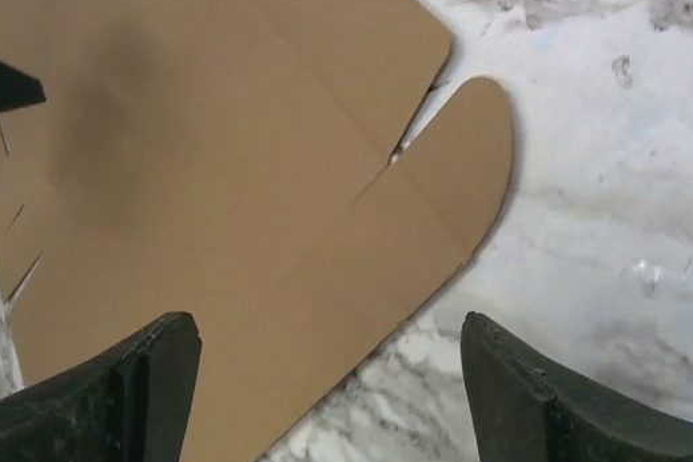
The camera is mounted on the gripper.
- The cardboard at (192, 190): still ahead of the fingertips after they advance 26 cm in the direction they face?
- no
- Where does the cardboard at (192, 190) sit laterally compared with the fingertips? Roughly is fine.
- 8 cm to the left
